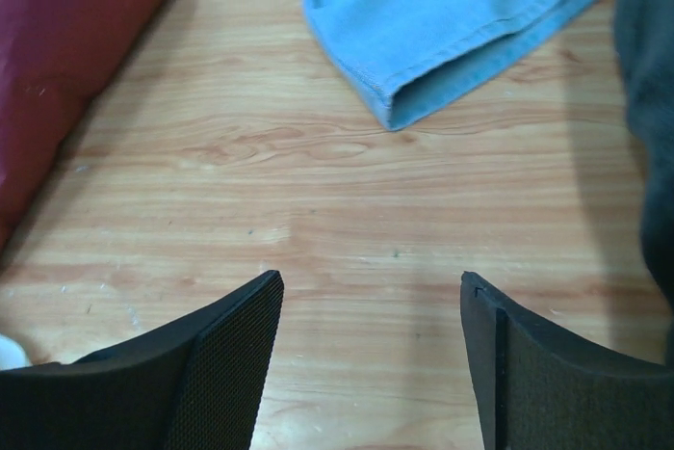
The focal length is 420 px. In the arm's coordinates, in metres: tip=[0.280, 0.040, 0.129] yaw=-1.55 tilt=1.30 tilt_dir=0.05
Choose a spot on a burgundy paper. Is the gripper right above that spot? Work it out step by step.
Burgundy paper: at (58, 42)
Spot straight below the gripper: (396, 338)
Gap right in the picture ≈ -0.243 m
Gap up in the picture ≈ 0.203 m
Picture right, in the arm's axes = (cos(yaw), sin(yaw)) = (cos(-1.55), sin(-1.55)) = (0.021, -1.000)
Picture up, in the arm's axes = (-sin(yaw), cos(yaw)) = (1.000, 0.021)
Move = gap right * picture right + gap up * picture up = -0.243 * (0.021, -1.000) + 0.203 * (1.000, 0.021) = (0.198, 0.247) m
New position = tip + move = (0.280, 0.040) + (0.198, 0.247) = (0.478, 0.287) m
Distance to move = sqrt(0.198^2 + 0.247^2) = 0.317 m
Lined up (within 0.02 m)? 0.317 >= 0.02, so no
